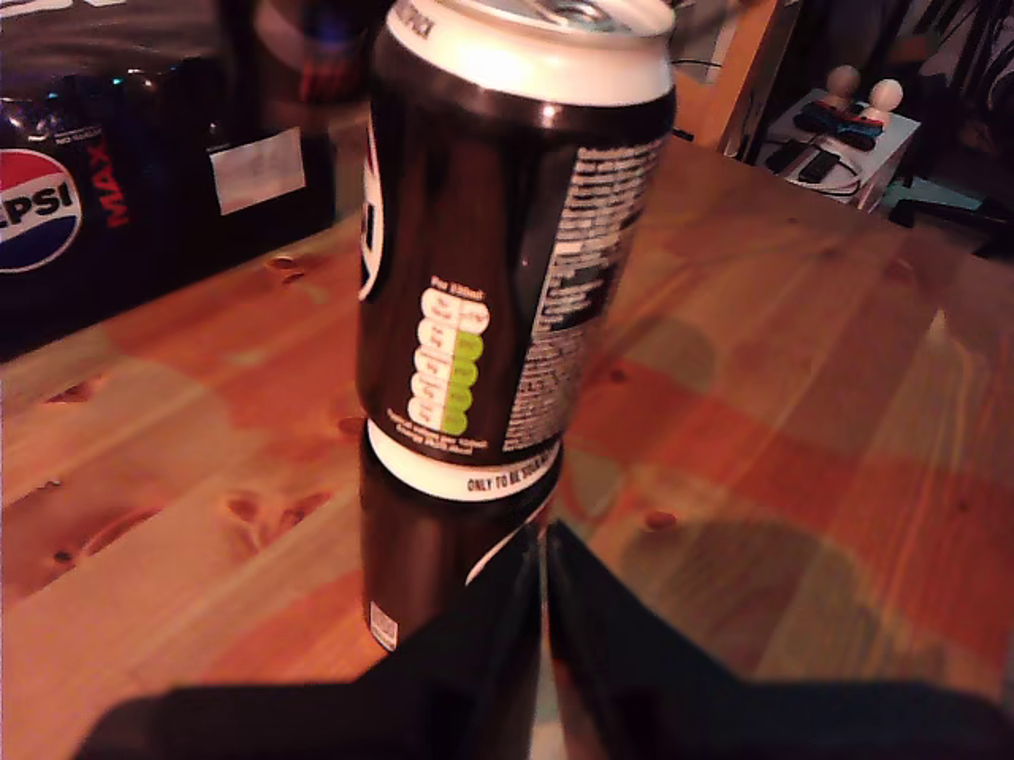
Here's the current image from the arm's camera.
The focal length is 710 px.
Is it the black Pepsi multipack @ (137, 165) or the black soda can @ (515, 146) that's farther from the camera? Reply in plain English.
As for the black Pepsi multipack @ (137, 165) and the black soda can @ (515, 146), the farther away is the black Pepsi multipack.

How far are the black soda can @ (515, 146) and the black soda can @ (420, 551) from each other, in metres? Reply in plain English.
A straight line from the black soda can @ (515, 146) to the black soda can @ (420, 551) would be 0.131 m long.

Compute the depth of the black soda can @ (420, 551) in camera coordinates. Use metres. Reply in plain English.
Looking through the camera, the black soda can @ (420, 551) is about 0.216 m away.

